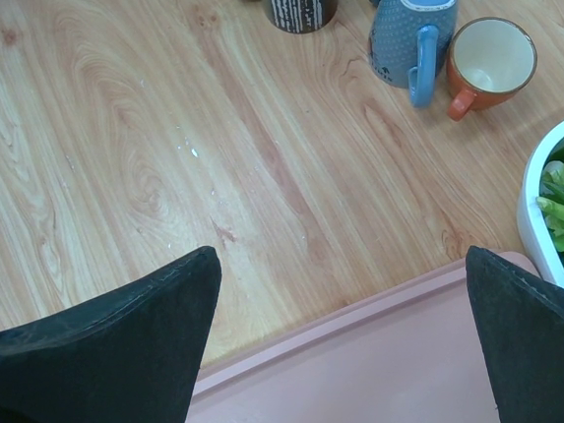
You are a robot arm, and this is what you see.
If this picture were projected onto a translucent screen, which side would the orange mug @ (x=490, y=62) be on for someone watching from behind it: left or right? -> left
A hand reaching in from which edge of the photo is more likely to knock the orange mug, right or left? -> right
